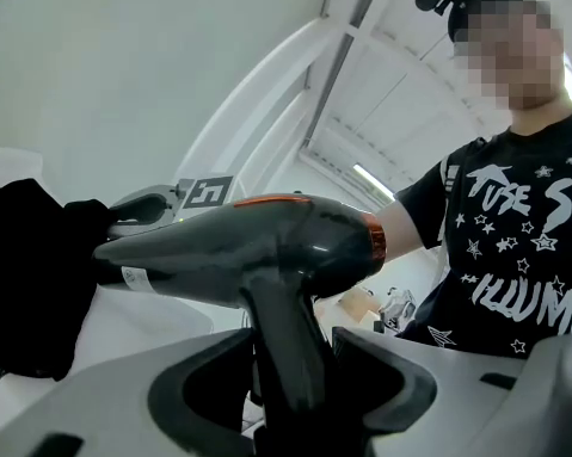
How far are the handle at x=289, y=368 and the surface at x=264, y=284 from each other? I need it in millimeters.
46 millimeters.
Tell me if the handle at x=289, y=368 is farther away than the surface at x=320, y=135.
No.
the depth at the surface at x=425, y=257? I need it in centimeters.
363.8 centimeters.
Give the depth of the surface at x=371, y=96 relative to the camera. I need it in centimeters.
181.3 centimeters.
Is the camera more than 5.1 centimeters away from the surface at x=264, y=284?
Yes.
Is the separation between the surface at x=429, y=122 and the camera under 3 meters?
Yes.
